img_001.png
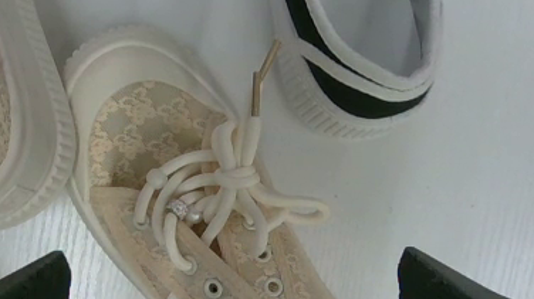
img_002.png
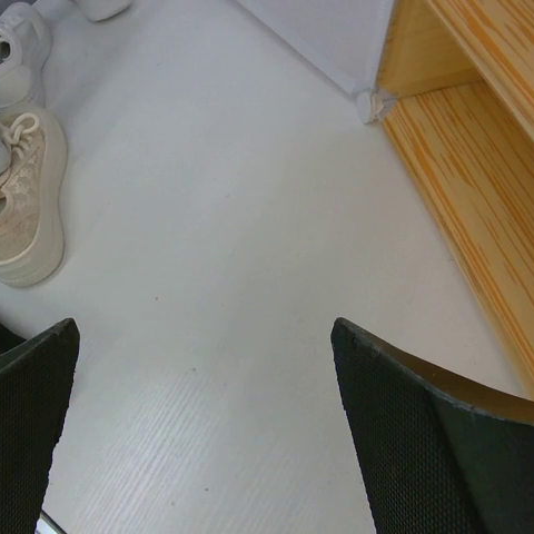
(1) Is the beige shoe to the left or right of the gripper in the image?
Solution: left
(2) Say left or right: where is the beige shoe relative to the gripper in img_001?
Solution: left
